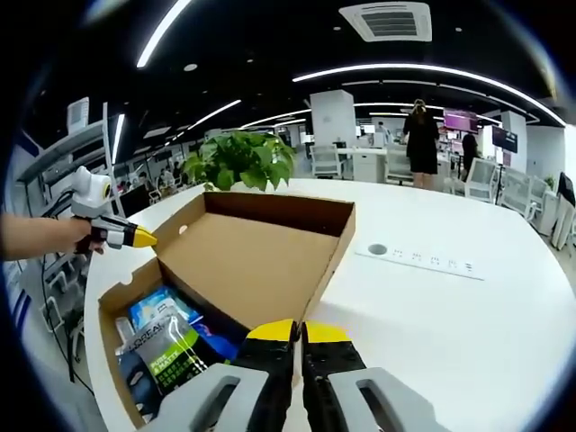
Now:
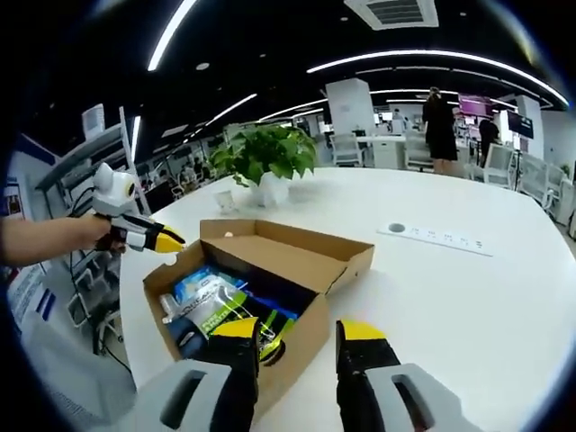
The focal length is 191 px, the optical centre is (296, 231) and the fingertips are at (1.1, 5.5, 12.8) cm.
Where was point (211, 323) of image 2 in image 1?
[160, 364]
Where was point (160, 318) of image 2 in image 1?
[114, 347]
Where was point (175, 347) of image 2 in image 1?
[124, 387]
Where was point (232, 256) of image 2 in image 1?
[185, 283]
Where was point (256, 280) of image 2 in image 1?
[210, 313]
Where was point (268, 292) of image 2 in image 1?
[222, 331]
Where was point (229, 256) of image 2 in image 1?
[183, 283]
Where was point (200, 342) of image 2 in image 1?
[148, 385]
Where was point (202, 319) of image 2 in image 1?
[151, 358]
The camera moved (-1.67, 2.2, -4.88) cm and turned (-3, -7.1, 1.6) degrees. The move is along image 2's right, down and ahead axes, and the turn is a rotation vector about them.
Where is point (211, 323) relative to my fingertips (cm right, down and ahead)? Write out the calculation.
Match in image 1: (160, 364)
Lens distortion: too large to triangulate
Depth ~ 19.1 cm
Right of the camera ~ -10.2 cm
Down from the camera ~ 10.9 cm
Offset = (right, down, depth) - fingertips = (-10.2, 10.9, 19.1) - (1.1, 5.5, 12.8) = (-11.3, 5.4, 6.3) cm
Between the fingers? no
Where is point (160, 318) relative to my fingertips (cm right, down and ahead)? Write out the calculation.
Match in image 1: (114, 347)
Lens distortion: too large to triangulate
Depth ~ 20.2 cm
Right of the camera ~ -19.7 cm
Down from the camera ~ 12.5 cm
Offset = (right, down, depth) - fingertips = (-19.7, 12.5, 20.2) - (1.1, 5.5, 12.8) = (-20.8, 7.0, 7.4) cm
Between the fingers? no
